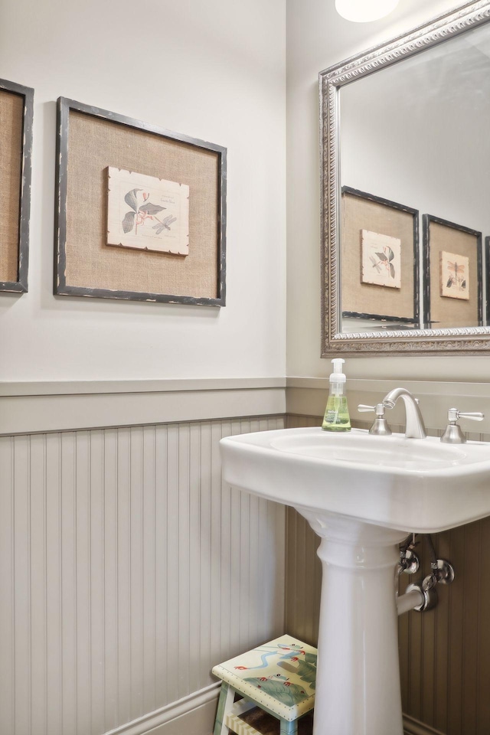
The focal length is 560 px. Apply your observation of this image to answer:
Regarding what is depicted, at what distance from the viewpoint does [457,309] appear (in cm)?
132

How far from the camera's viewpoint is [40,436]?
1.25 meters

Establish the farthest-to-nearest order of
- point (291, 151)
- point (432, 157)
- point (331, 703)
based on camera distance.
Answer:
point (291, 151) > point (432, 157) > point (331, 703)

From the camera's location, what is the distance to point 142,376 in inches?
55.9

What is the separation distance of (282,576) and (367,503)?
3.00 feet

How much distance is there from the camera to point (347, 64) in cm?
155

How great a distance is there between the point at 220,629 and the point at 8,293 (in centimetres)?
107

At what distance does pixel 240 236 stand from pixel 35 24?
717 mm

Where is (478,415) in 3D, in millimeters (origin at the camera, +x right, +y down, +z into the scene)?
(496, 102, 1179)

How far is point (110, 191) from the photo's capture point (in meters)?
1.35

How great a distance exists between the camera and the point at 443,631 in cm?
134

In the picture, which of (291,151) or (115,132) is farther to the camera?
(291,151)

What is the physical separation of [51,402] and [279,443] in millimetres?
537

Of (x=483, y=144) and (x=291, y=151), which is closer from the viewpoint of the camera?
(x=483, y=144)

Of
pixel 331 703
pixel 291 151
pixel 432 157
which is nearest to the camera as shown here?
pixel 331 703

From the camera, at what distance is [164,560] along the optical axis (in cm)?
145

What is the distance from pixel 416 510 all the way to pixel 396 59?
3.83ft

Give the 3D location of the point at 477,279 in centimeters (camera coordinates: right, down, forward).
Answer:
(54, -20, 128)

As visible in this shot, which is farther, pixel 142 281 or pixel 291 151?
pixel 291 151

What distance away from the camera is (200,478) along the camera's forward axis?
60.2 inches

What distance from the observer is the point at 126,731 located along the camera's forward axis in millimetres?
1374

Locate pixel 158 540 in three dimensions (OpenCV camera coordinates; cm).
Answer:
(-22, 45, 144)

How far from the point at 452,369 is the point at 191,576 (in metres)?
0.87
